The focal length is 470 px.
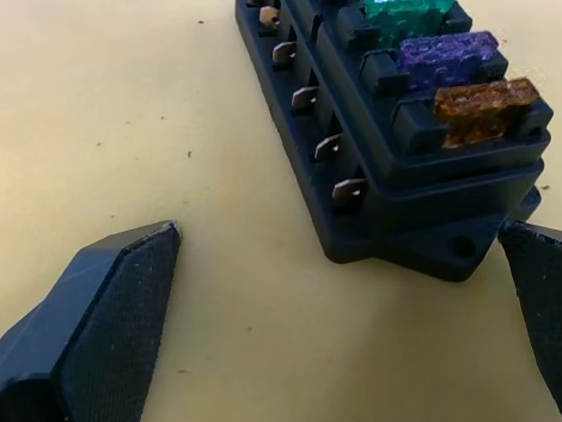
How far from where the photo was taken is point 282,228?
10.9 centimetres

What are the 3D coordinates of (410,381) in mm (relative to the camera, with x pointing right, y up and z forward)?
(25, -32, 89)

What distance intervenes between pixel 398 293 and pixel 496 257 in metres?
0.027

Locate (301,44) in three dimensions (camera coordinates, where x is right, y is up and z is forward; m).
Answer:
(0.005, 0.040, 0.110)

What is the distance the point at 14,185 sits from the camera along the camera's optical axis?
0.109m

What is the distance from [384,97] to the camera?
89 millimetres

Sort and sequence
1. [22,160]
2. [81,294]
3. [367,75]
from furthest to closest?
[22,160] > [367,75] > [81,294]

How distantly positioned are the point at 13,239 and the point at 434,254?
0.288 ft

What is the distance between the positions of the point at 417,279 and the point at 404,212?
2.2 centimetres

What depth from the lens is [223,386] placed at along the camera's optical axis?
8.6cm

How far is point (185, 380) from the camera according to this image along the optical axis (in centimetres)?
8.6

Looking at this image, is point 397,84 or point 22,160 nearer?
point 397,84

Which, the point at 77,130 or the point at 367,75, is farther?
the point at 77,130

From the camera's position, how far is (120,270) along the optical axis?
2.97 inches

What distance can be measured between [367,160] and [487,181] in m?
0.023

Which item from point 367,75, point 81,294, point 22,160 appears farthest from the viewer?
point 22,160

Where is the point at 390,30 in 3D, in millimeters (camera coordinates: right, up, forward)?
(23, 39, 98)

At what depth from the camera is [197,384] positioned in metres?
0.086

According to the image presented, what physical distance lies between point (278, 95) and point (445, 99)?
0.147 feet

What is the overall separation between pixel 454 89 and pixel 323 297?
0.049 meters

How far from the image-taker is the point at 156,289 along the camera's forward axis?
8.9 centimetres

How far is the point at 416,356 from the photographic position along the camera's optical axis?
9.2cm

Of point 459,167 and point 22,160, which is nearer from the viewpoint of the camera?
point 459,167
